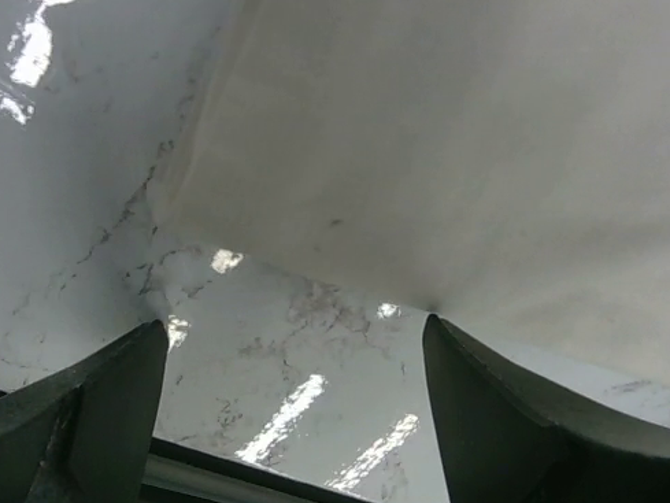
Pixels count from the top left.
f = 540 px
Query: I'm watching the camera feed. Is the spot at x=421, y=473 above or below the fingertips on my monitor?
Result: below
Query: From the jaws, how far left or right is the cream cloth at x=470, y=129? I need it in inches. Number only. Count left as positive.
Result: -1.7
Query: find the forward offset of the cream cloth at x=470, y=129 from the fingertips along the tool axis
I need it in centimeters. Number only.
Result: 2.8
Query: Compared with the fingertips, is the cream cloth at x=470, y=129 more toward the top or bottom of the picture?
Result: top
